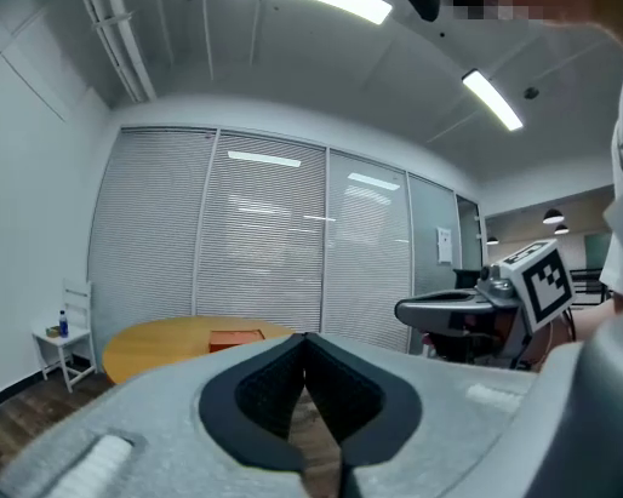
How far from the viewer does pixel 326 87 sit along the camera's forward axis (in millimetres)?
1885

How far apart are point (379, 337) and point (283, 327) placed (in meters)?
1.174

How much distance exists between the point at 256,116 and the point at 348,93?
1351 mm

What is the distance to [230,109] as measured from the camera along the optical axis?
1.508 metres

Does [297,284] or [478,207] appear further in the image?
[478,207]

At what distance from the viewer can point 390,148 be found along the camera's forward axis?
2.096m

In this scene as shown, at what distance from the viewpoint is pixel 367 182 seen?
191.5cm

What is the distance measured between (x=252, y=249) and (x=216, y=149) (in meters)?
1.002

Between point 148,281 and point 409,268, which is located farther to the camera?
point 409,268

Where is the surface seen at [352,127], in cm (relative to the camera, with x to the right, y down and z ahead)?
(49.5, -146.2, 193.3)

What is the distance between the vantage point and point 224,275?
1409 millimetres

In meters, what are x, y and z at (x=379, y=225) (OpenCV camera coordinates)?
(0.742, -0.248, 1.905)

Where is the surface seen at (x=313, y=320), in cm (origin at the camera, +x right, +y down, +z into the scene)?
(1.7, 64.9, 159.7)

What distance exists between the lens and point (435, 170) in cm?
236.4

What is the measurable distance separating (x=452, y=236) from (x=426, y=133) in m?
1.721

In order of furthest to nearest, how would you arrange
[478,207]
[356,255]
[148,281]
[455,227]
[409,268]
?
[478,207] > [455,227] > [409,268] > [356,255] > [148,281]

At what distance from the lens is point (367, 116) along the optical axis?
203.6 cm

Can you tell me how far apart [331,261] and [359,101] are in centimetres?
219.2

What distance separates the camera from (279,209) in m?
1.592

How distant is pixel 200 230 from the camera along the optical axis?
1365 mm

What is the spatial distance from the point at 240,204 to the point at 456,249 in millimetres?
2901

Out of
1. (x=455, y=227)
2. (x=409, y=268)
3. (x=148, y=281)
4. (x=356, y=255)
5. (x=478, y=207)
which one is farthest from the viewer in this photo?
(x=478, y=207)

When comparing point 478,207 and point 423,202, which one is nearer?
point 423,202
